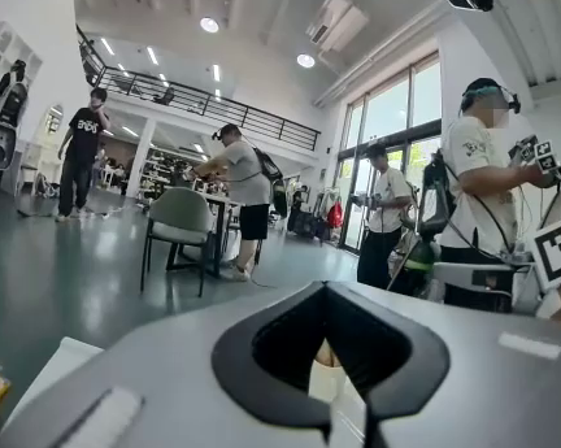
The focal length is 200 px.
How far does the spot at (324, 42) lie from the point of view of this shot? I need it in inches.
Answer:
143.1 inches
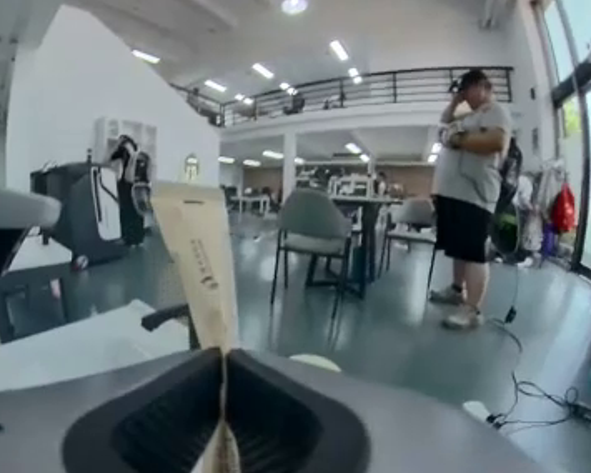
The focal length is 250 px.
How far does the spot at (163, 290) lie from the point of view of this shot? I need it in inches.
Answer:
72.6 inches
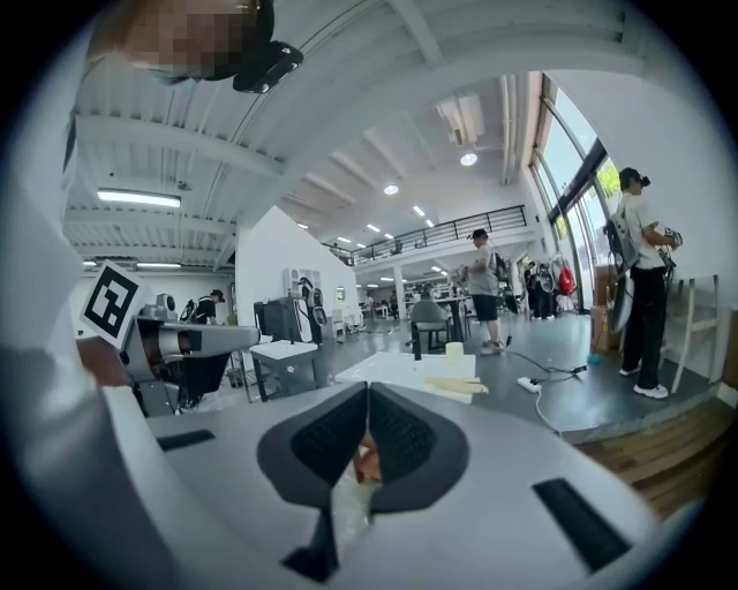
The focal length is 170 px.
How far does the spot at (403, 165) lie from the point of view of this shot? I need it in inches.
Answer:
226.4 inches
